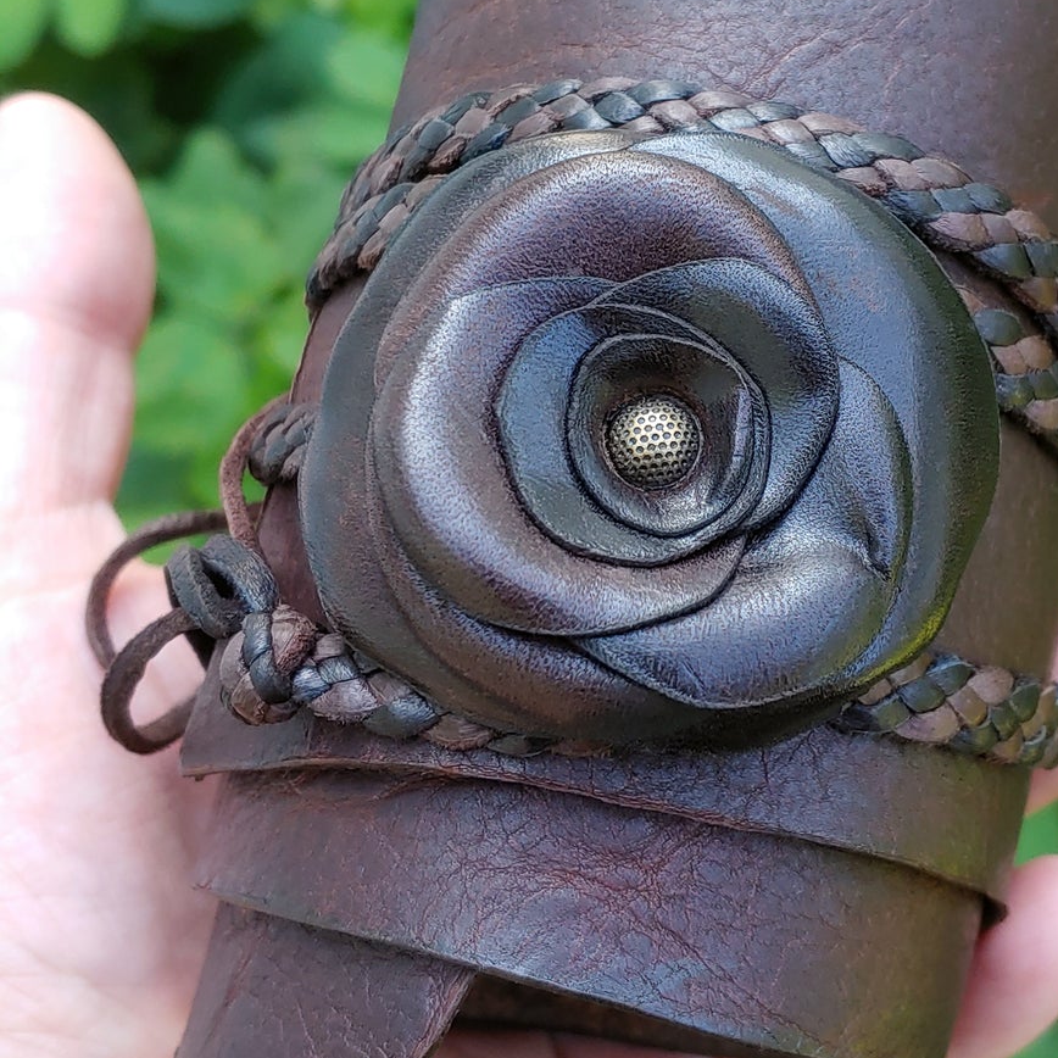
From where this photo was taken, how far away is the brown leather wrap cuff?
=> 9.3 in.
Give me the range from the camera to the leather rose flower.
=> 8.8 in, roughly.
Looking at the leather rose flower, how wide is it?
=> Approximately 2.6 in.
